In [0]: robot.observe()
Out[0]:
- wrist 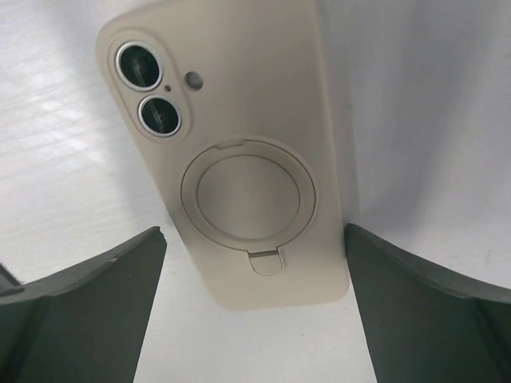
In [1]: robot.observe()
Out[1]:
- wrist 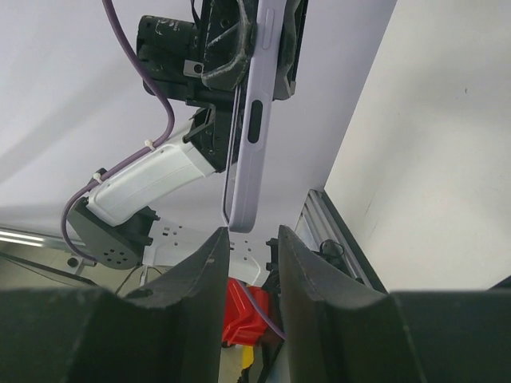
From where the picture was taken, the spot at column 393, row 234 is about 44 cm away.
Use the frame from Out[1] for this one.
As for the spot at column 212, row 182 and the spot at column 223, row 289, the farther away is the spot at column 212, row 182.
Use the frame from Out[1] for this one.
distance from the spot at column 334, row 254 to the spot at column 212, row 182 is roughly 37 cm
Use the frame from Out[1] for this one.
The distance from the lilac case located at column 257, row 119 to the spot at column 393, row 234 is 37 cm.
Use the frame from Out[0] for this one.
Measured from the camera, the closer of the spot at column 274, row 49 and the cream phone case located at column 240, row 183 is the spot at column 274, row 49.
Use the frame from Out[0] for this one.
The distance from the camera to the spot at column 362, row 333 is 20 cm.
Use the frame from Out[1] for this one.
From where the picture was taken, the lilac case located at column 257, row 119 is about 15 cm away.
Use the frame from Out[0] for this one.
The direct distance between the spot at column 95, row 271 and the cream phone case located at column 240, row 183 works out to 6 cm.
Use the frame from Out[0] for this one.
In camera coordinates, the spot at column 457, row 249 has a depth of 15 cm.
